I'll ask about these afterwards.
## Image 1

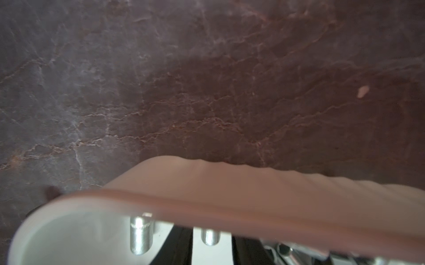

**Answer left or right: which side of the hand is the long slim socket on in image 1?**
Left

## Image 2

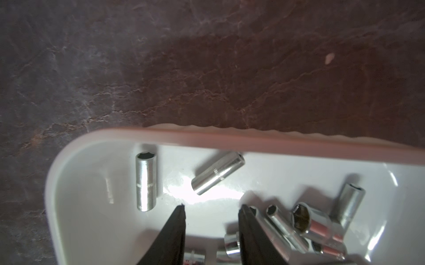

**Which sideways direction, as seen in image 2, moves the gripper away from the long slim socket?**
Left

